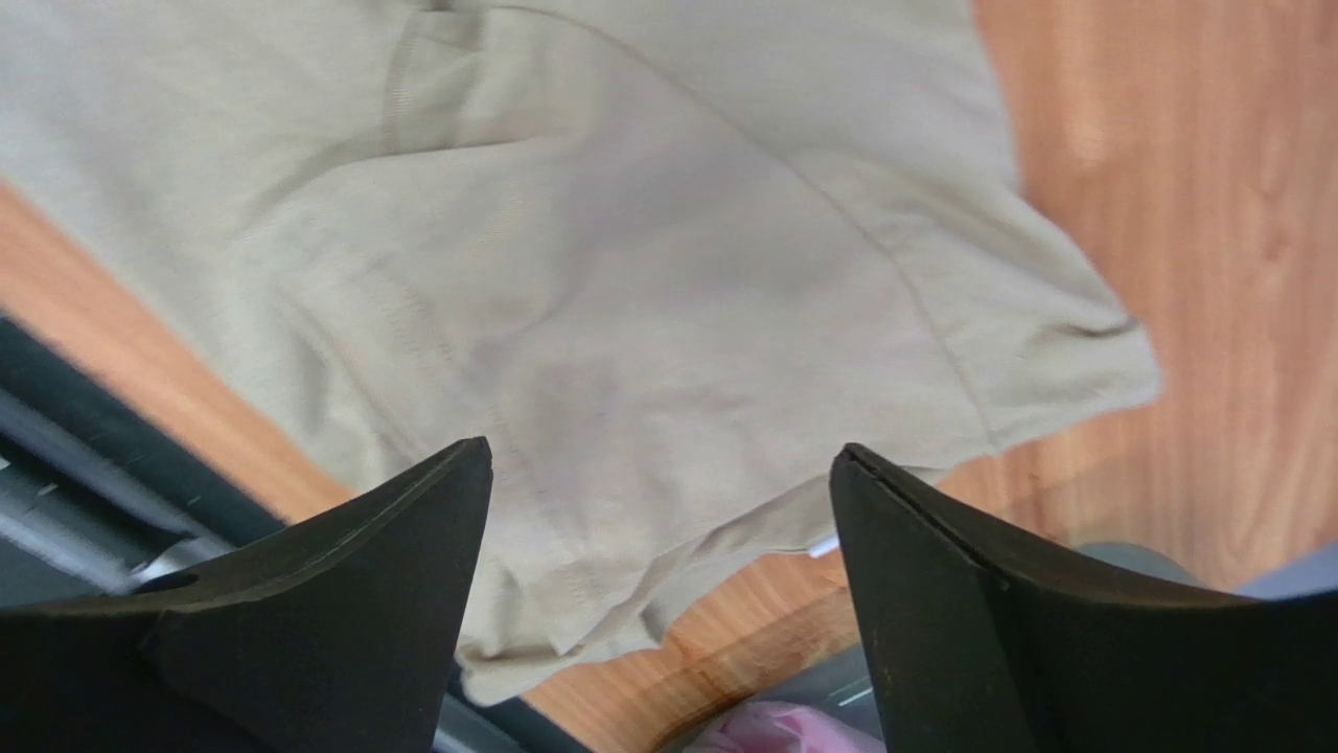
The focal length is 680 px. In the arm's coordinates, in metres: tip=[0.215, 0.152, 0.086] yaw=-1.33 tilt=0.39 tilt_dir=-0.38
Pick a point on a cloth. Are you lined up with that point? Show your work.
Cloth: at (620, 233)
Where the gripper would land: (603, 306)
Offset right in the image: about 0.007 m
Offset up in the image: about 0.023 m
Image right, in the arm's axes = (cos(yaw), sin(yaw)) = (cos(-1.33), sin(-1.33)) = (0.238, -0.971)
Image up, in the arm's axes = (-sin(yaw), cos(yaw)) = (0.971, 0.238)
Move = offset right * image right + offset up * image up = 0.007 * (0.238, -0.971) + 0.023 * (0.971, 0.238) = (0.024, -0.001) m
New position = tip + move = (0.215, 0.152) + (0.024, -0.001) = (0.239, 0.151) m
Length of the move = sqrt(0.024^2 + (-0.001)^2) = 0.024 m
Lined up (within 0.02 m)? 0.024 >= 0.02, so no
